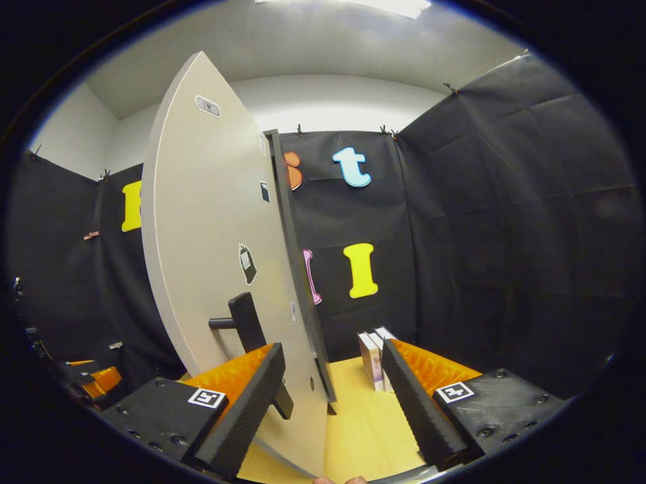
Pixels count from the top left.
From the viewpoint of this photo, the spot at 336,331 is 1007mm away.
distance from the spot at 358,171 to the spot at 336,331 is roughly 940mm
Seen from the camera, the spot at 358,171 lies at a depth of 1049mm.
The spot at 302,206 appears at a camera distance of 1004mm.
